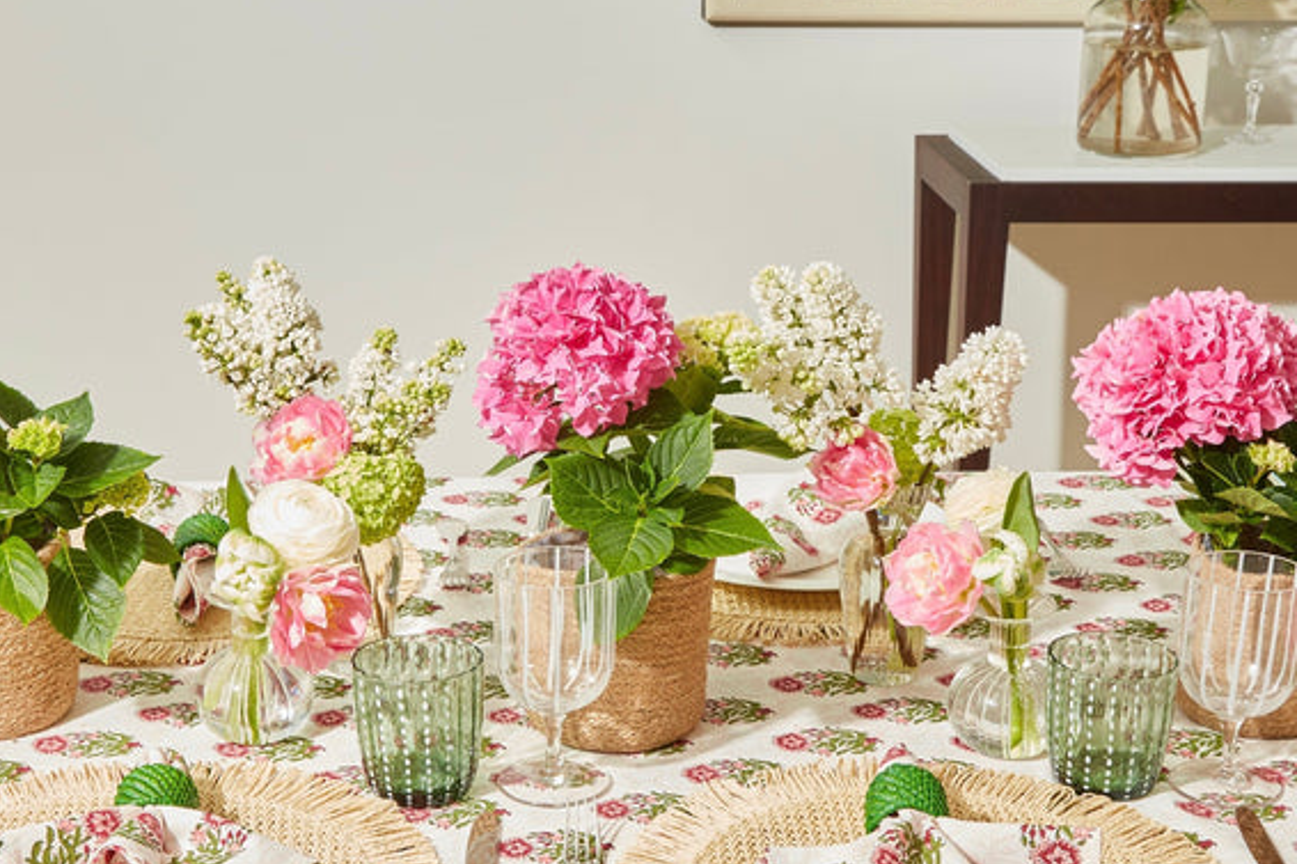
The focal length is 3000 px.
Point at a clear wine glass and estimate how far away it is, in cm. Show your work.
Pixel: (553, 658)
Edges: (553, 805), (560, 530)
Apparent size = √((560 - 553)² + (805 - 530)²) = 275 px
True size ≈ 17.4 cm
Depth = focal length · true size / apparent size = 3000 · 17.4 / 275 = 189.8 cm
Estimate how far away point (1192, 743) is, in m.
2.017
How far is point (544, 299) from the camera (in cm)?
198.3
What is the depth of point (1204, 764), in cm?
198.5
